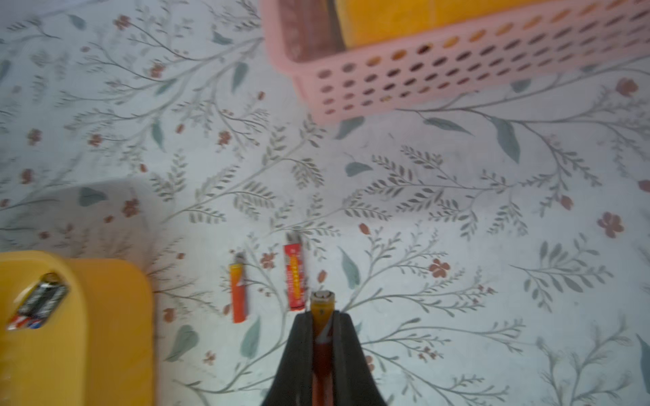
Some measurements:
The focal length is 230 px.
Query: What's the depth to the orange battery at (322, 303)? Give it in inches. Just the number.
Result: 3.4
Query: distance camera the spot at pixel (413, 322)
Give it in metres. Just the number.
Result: 0.176
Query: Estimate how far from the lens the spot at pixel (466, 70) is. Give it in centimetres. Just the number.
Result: 16.0
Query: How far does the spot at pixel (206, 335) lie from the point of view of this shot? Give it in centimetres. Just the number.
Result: 19.2
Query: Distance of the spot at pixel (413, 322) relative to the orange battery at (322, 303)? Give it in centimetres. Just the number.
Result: 12.6
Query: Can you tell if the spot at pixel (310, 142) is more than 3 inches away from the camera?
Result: yep
